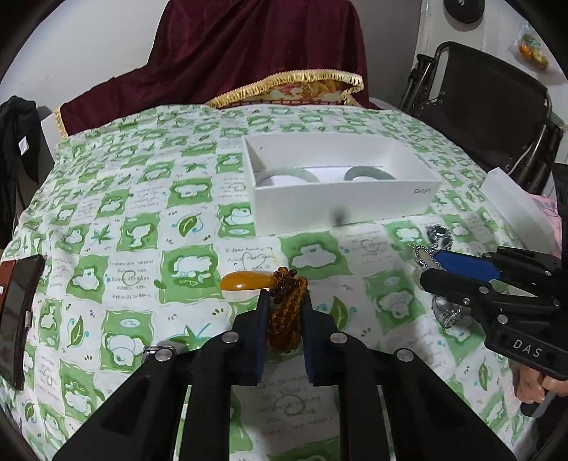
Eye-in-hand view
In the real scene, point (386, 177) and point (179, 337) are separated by 26 cm, point to point.
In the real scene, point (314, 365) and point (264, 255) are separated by 10 cm, point to point.
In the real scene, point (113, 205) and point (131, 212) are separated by 4 cm, point to point.
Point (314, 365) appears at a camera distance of 7 cm.
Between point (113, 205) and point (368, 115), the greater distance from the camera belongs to point (368, 115).
